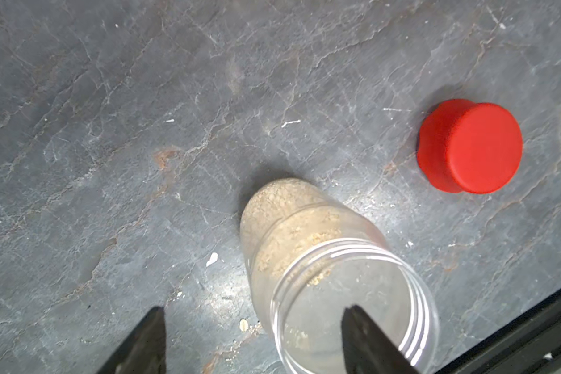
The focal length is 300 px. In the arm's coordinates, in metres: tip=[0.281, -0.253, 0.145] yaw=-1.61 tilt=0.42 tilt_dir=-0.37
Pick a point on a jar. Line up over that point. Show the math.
Jar: pixel (320, 263)
Going straight down, the gripper lands at: (228, 203)
Offset right in the image ≈ 0.030 m
Offset up in the image ≈ 0.005 m (as if seen from straight overhead; perspective puts the point's pixel below the landing spot)
Image right, in the arm's axes = (cos(yaw), sin(yaw)) = (cos(-1.61), sin(-1.61)) = (-0.039, -0.999)
Image up, in the arm's axes = (-sin(yaw), cos(yaw)) = (0.999, -0.039)
Move = offset right · image right + offset up · image up = 0.030 · (-0.039, -0.999) + 0.005 · (0.999, -0.039) = (0.004, -0.030) m
Goal = tip + move = (0.281, -0.253) + (0.004, -0.030) = (0.285, -0.283) m
Distance to move = √(0.004² + (-0.030)²) = 0.030 m
Lined up already (within 0.02 m)? 0.030 ≥ 0.02, so no
